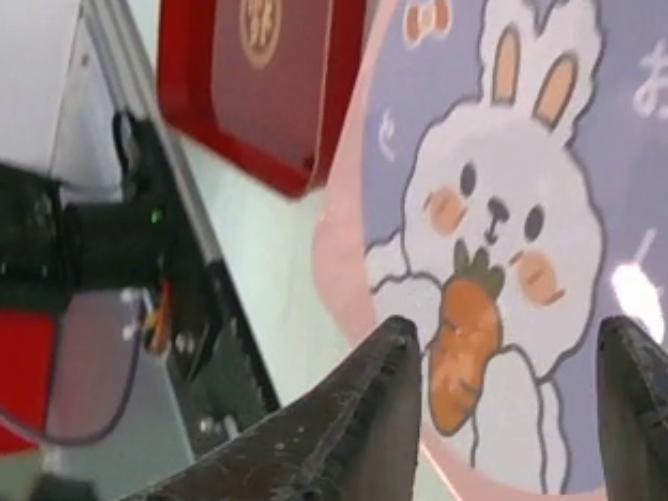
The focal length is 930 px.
The distance between the camera and the surface at [384, 176] comes out to 291 mm.
From the camera's viewpoint, the farther of the surface at [345, 324] and the surface at [613, 341] is the surface at [345, 324].
The surface at [589, 281] lies at roughly 213 mm from the camera.
